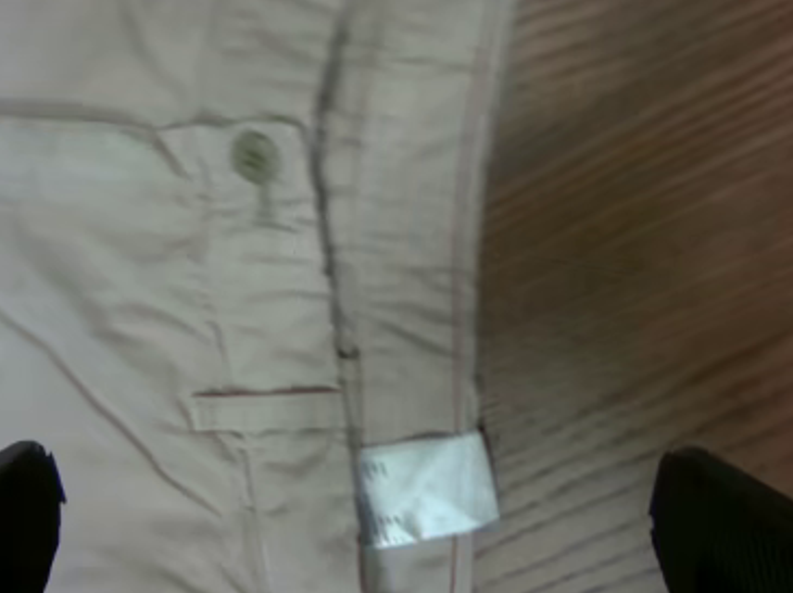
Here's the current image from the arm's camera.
<question>my fingertips and the fabric @ (83, 68): how far apart? (Unit: centimetres) No need to be exact.</question>
<answer>21 cm</answer>
<question>From fingertips to the white label @ (426, 476), what's the distance? (Unit: centimetres) No need to be exact.</question>
<answer>17 cm</answer>
